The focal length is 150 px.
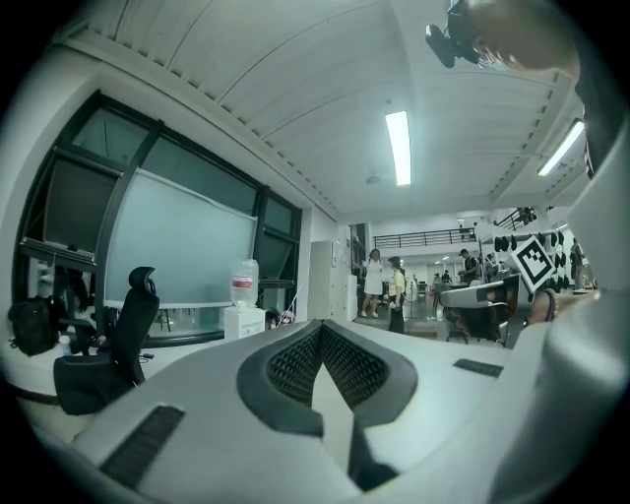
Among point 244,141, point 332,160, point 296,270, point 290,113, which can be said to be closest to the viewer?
point 290,113

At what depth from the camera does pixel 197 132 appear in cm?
106.9

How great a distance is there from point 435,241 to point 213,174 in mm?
8789

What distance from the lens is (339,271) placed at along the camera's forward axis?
8.499ft

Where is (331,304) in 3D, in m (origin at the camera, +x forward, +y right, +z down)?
(2.270, 0.236, 0.861)

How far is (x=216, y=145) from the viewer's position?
1.301 meters

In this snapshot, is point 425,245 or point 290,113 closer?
point 290,113

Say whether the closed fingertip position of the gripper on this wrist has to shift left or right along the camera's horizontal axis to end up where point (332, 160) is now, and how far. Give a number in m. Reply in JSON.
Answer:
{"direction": "right", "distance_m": 0.223}

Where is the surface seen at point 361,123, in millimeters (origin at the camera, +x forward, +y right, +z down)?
(1321, 504, -1412)

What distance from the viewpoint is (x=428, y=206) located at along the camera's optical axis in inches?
106.38

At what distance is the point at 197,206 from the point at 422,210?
12.843 feet

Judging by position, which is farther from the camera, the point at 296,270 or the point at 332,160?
the point at 296,270

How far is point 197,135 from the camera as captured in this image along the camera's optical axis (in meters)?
1.107

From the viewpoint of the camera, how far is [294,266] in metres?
2.656

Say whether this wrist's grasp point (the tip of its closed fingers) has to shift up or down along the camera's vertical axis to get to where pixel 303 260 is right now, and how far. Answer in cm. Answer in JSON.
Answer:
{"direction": "down", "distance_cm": 12.6}

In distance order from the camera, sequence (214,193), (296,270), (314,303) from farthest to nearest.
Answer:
(296,270)
(314,303)
(214,193)

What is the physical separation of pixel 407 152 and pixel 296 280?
2.456 m

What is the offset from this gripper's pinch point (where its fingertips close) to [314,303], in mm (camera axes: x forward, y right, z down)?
(2247, -38, 822)

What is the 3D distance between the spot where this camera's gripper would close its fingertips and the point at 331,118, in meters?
1.920

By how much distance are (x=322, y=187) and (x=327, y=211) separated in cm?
66.7

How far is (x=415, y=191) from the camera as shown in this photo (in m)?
2.378

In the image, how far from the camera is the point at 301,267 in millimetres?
2635

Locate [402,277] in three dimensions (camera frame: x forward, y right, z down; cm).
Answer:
(235.8, 148.8, 46.5)

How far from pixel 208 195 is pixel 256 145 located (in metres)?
0.859

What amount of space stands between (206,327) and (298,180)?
8.166ft

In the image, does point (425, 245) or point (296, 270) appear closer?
point (296, 270)

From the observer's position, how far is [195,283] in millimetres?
1313
